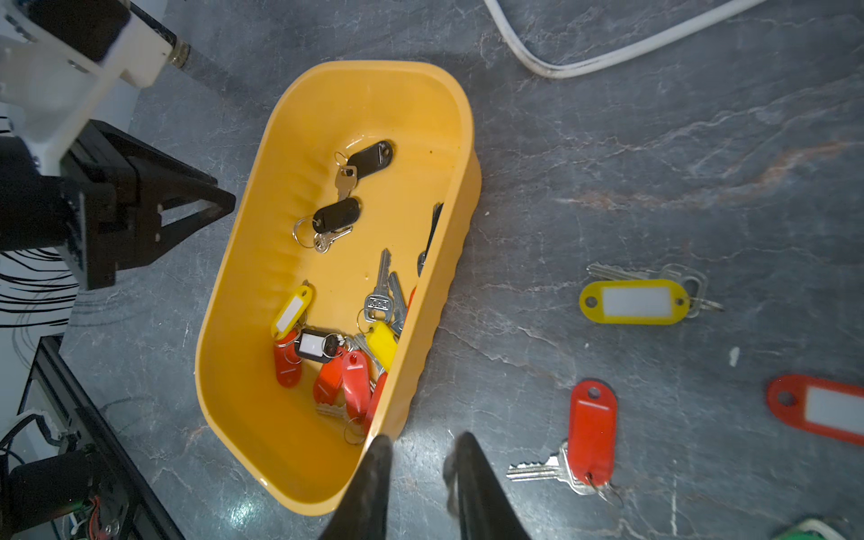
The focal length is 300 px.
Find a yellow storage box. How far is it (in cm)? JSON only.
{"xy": [352, 104], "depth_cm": 22.4}
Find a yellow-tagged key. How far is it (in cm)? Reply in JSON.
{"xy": [640, 300], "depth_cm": 16.1}
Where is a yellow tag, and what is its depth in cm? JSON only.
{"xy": [382, 344], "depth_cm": 21.9}
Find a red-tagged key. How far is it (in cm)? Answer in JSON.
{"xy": [592, 400], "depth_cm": 16.4}
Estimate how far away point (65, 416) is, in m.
0.428
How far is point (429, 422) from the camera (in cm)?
20.5
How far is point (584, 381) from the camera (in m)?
0.169
